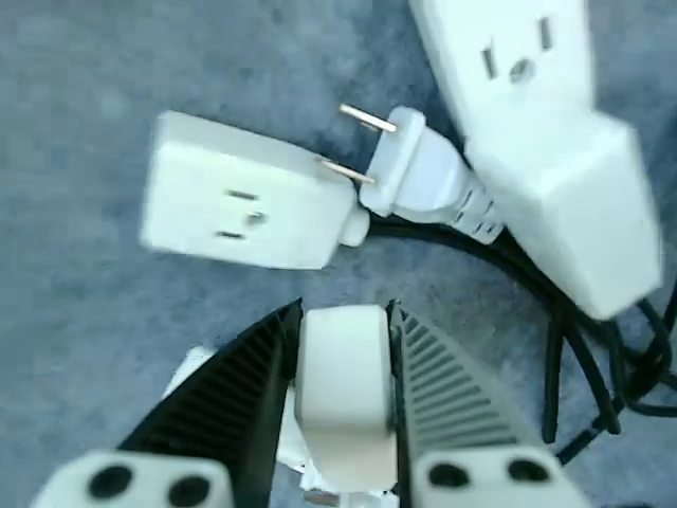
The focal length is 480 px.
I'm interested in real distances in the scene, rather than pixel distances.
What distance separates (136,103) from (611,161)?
0.344ft

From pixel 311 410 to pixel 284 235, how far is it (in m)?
0.042

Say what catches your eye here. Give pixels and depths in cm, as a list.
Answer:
- larger outlet block (550, 148): 8.7 cm
- grey carpet (96, 316): 15.6 cm
- smaller outlet block (239, 201): 11.0 cm

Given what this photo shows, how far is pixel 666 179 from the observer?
0.138 metres

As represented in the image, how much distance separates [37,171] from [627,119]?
0.157 m

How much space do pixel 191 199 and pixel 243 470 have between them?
5.8 centimetres

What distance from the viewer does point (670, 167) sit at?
0.447ft

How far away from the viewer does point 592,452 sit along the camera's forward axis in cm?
21.1

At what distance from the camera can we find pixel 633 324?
0.171 meters

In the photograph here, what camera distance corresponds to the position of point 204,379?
9.9 cm

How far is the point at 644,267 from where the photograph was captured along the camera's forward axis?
0.337ft

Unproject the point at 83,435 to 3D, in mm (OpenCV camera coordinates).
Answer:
(-100, 71, 189)

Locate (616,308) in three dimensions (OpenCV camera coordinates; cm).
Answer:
(6.4, 1.2, 11.0)

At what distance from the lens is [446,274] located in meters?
0.154

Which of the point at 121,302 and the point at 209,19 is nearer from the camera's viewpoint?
the point at 209,19

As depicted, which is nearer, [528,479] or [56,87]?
[528,479]

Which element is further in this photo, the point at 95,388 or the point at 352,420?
the point at 95,388

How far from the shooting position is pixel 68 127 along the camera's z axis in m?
0.121
